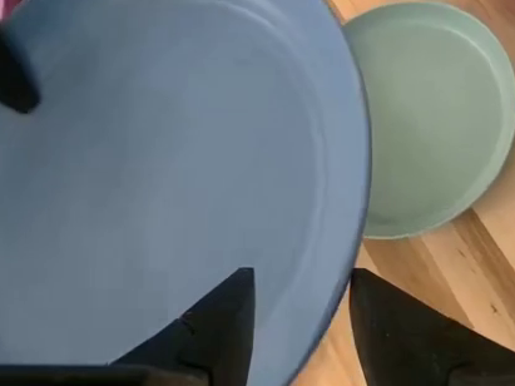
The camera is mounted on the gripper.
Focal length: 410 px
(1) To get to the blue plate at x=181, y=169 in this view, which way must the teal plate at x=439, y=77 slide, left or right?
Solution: left
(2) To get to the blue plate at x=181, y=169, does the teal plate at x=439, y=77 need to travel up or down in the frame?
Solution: down
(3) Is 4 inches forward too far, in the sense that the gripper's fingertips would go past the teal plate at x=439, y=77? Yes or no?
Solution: No.
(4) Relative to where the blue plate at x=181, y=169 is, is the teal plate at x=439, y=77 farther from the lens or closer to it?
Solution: farther
